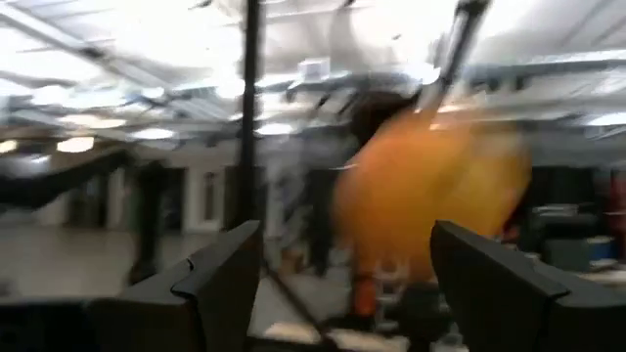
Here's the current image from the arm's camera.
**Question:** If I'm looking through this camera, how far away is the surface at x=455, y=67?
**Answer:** 8.5 feet.

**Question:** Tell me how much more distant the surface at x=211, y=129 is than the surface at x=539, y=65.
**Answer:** 4.8 feet.

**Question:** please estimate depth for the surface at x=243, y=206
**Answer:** 2.2 feet.

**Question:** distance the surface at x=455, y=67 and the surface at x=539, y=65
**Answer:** 4.8 feet.

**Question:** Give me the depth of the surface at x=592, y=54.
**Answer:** 10.5 feet.

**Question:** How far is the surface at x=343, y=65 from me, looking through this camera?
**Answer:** 12.2 feet.

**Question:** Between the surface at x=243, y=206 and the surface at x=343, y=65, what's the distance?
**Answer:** 11.1 feet.

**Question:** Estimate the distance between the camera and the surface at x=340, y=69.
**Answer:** 12.2 feet.

